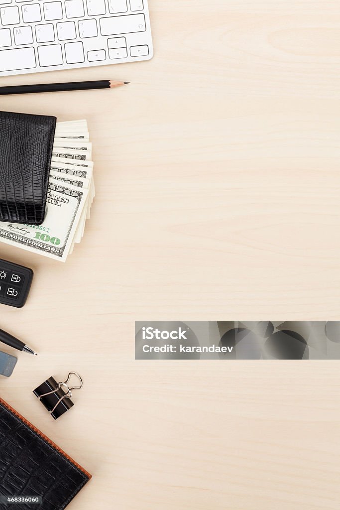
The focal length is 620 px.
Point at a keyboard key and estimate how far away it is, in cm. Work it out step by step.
Location: (123, 24)
Edge pixels: (100, 27), (145, 22)
Apparent size = √((145 - 100)² + (27 - 22)²) = 45 px
Real size ≈ 4.1 cm
Depth = focal length · real size / apparent size = 620 · 4.1 / 45 = 56.5 cm
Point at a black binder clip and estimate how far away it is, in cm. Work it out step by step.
Location: (57, 395)
Edge pixels: (44, 405), (80, 376)
Apparent size = √((80 - 44)² + (405 - 376)²) = 46 px
Real size ≈ 4.2 cm
Depth = focal length · real size / apparent size = 620 · 4.2 / 46 = 56.6 cm
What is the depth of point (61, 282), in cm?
58.0
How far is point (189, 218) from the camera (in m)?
0.579
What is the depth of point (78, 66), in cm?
56.7
